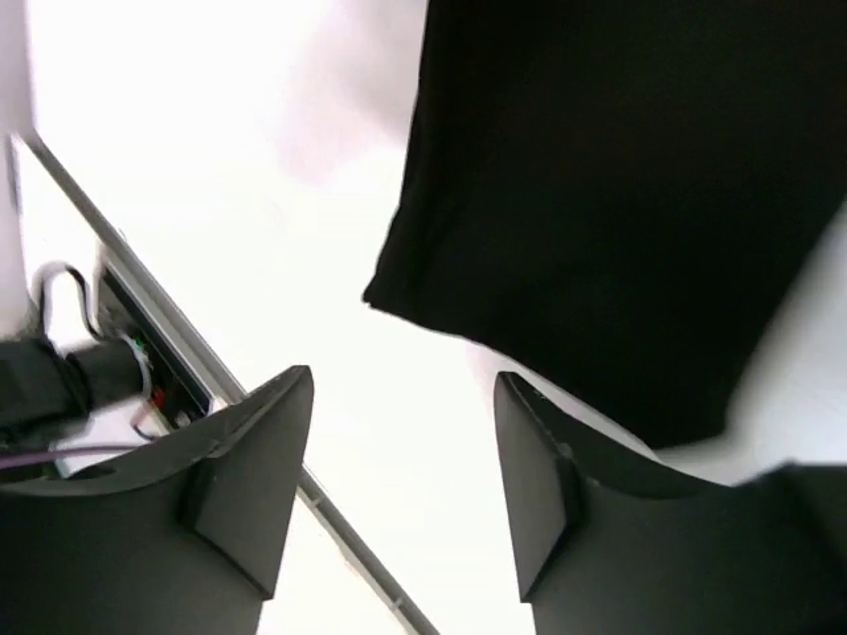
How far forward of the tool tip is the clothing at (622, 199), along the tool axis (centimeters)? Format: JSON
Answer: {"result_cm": 6.3}
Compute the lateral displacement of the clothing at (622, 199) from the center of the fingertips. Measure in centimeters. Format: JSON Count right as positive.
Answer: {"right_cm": 7.3}
